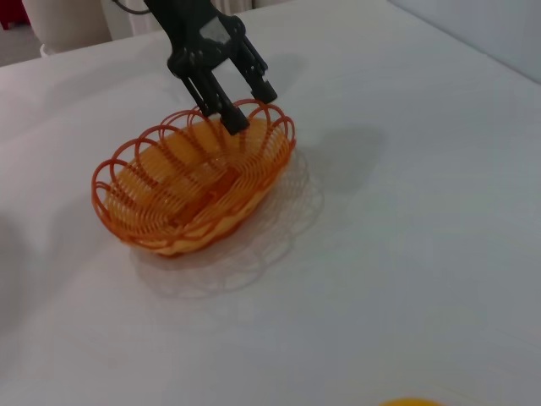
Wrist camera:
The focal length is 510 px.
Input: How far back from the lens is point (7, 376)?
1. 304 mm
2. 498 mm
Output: 1.
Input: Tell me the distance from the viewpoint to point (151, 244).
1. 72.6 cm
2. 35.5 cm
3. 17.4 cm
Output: 2.
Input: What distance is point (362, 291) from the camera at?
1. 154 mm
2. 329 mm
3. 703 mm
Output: 2.
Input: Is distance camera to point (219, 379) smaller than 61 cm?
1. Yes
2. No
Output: 1.
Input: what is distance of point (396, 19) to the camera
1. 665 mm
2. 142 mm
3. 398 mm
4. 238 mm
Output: 1.
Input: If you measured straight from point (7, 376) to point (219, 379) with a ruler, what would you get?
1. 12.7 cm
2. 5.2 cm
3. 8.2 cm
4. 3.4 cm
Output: 1.
